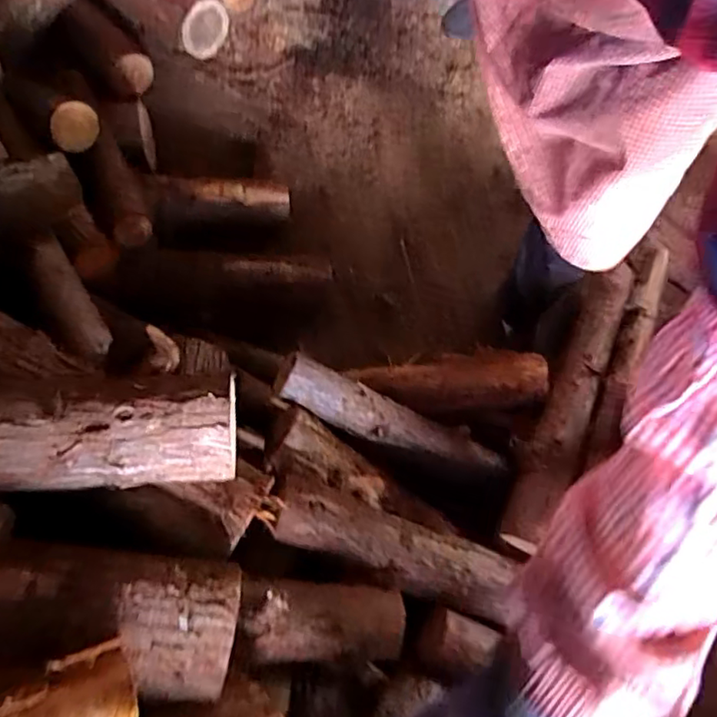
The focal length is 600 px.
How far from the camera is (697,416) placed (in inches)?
11.24

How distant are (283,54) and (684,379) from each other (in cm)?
155.6

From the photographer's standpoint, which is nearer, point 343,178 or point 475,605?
point 475,605

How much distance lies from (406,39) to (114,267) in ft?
3.455

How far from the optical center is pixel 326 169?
1.404 m

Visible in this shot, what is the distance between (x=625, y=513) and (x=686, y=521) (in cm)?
4.3

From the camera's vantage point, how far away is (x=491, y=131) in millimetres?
1444

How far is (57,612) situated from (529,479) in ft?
1.853

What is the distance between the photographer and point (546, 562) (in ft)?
1.207

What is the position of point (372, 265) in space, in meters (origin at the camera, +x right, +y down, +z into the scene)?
(0.029, -0.197, 1.277)

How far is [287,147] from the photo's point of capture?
143.5cm

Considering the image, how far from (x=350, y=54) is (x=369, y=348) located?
2.834ft

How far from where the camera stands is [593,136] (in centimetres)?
63.5

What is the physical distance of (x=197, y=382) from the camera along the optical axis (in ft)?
1.828

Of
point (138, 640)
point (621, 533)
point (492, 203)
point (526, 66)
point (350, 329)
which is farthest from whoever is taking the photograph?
point (492, 203)

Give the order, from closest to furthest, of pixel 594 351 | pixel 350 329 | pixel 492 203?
pixel 594 351
pixel 350 329
pixel 492 203

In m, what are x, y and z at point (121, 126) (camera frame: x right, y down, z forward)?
(-0.506, -0.494, 1.285)

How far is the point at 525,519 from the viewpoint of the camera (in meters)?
0.771

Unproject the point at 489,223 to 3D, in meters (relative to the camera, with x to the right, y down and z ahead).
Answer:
(0.286, -0.295, 1.316)

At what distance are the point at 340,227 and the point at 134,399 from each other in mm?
882

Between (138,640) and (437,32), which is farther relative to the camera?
(437,32)

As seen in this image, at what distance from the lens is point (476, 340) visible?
1.200 meters

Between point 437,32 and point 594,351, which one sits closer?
point 594,351
